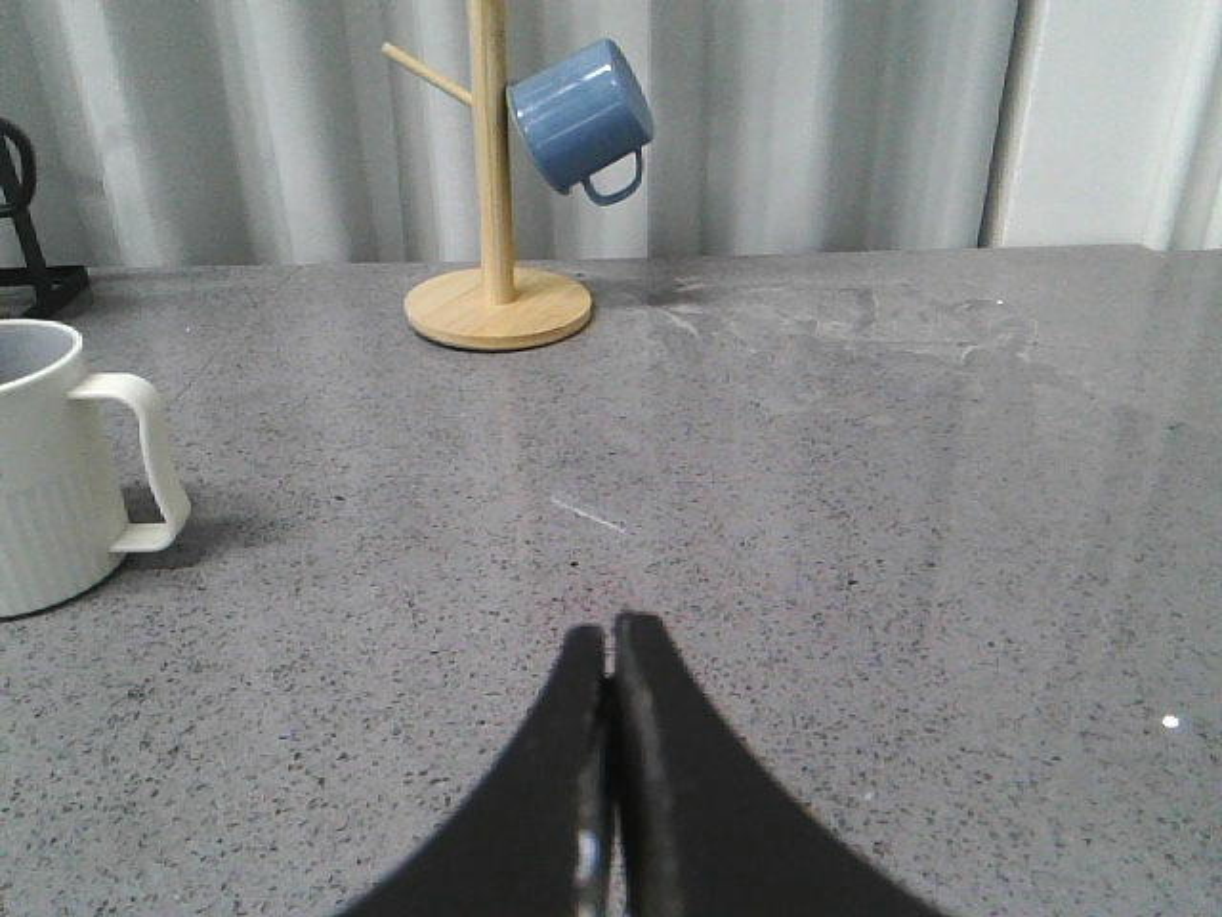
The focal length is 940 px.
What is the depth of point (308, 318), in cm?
65.2
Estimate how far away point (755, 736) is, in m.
0.310
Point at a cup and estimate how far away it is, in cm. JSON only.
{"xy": [46, 470], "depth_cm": 35.2}
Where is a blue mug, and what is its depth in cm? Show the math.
Position in the image: (585, 119)
Endpoints: (533, 158), (646, 102)
Span in the image = √((646 − 533)² + (158 − 102)²) = 126 px
Real span ≈ 7.9 cm
Depth = focal length × real span ÷ span in the image = 940 × 7.9 ÷ 126 = 58.9 cm
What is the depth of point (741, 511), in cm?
42.8
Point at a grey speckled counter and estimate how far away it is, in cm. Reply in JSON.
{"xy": [862, 535], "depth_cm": 40.9}
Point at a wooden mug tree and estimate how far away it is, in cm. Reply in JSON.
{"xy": [495, 209], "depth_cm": 59.9}
